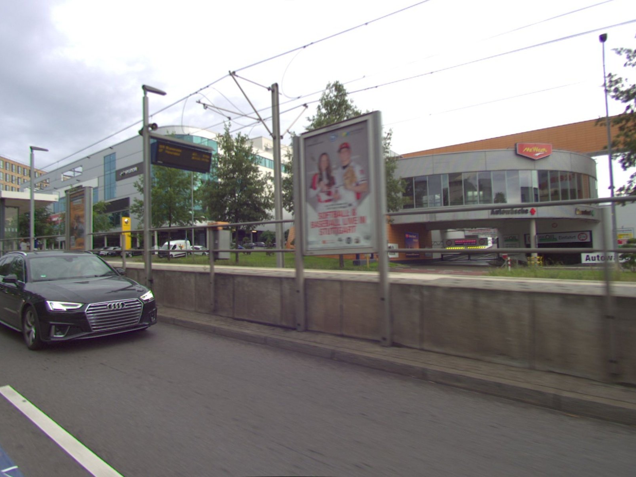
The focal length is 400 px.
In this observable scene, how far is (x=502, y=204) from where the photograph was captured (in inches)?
173

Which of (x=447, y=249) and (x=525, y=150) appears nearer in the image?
(x=447, y=249)

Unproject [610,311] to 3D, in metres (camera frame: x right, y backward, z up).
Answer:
(2.72, -3.90, -0.67)

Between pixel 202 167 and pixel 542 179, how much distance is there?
48.8 metres

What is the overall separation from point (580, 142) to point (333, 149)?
5805cm

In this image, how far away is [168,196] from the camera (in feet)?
134

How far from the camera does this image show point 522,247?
436cm

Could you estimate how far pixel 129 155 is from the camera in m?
70.7

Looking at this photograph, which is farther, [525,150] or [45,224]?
[45,224]

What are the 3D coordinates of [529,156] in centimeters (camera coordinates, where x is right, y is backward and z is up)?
(2108, -4132, 798)

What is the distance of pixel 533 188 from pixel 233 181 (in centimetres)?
2995

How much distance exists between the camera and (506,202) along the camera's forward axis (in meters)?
4.39

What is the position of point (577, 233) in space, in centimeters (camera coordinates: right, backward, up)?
(3277, -5265, 58)

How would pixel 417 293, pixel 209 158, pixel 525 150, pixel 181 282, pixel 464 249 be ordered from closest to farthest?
pixel 464 249 → pixel 417 293 → pixel 181 282 → pixel 209 158 → pixel 525 150

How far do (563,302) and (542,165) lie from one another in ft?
143

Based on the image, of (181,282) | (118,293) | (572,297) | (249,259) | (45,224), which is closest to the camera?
(572,297)

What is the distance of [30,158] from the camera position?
14.1 meters

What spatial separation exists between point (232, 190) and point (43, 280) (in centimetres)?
2710

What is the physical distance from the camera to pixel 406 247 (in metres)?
5.08

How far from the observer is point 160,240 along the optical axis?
7356 centimetres

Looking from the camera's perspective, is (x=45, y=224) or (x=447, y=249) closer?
(x=447, y=249)

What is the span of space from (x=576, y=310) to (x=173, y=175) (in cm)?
4381

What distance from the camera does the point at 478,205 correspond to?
456cm
